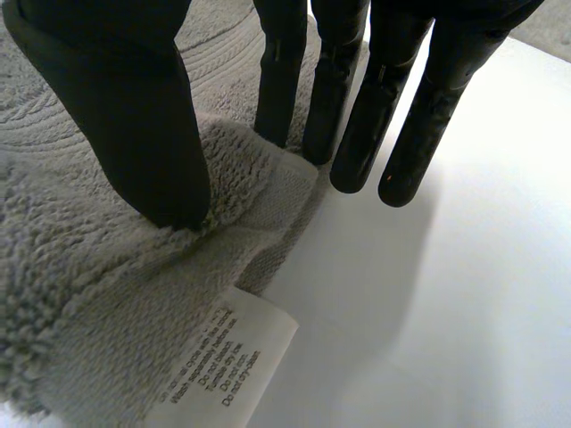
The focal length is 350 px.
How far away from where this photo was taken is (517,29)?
0.467 m

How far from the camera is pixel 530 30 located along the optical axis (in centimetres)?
46.3
